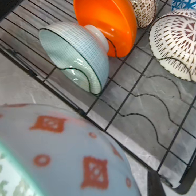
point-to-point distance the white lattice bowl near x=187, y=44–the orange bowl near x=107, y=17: 0.143 meters
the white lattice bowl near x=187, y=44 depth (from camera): 0.270 meters
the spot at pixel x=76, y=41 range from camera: 0.218 meters
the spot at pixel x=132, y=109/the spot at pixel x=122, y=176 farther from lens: The spot at pixel x=132, y=109
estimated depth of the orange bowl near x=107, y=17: 0.297 meters
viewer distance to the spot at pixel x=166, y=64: 0.287 meters
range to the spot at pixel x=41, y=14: 0.385 meters
